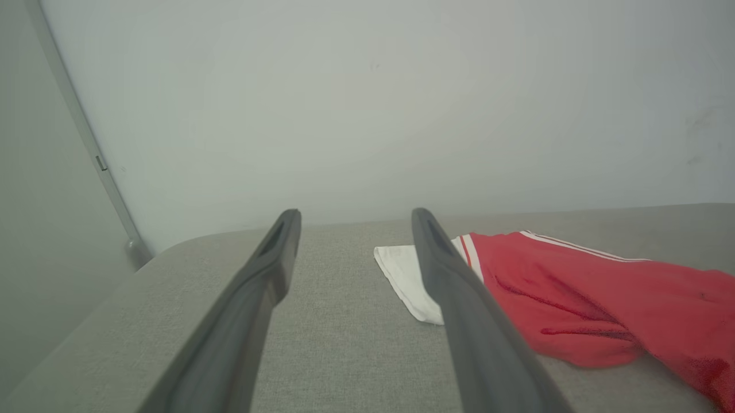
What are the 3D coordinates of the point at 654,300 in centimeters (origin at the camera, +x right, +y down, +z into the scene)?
(24.3, 8.7, 22.1)

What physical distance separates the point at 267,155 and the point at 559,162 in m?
0.669

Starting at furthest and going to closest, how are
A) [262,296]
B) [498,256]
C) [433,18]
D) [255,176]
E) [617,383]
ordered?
[255,176]
[433,18]
[498,256]
[617,383]
[262,296]

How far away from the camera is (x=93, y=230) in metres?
0.616

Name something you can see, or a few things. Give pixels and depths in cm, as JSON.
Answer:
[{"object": "thin grey frame strip", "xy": [86, 144], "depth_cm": 61.2}, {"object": "garment", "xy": [574, 287], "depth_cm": 25.2}]

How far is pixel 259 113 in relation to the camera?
61.1cm

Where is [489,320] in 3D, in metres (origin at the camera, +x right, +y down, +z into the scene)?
(0.028, 0.028, 0.062)

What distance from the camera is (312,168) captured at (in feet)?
2.151

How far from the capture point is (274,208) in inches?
27.37

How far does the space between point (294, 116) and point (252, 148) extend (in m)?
0.127

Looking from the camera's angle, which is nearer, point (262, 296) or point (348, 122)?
point (262, 296)

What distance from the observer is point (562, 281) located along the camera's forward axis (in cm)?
26.7

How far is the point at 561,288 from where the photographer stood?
26.7 cm

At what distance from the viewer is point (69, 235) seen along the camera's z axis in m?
0.561

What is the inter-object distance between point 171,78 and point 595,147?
0.943m

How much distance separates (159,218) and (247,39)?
50.7 cm

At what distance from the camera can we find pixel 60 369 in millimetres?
262

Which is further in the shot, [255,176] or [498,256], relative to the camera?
[255,176]
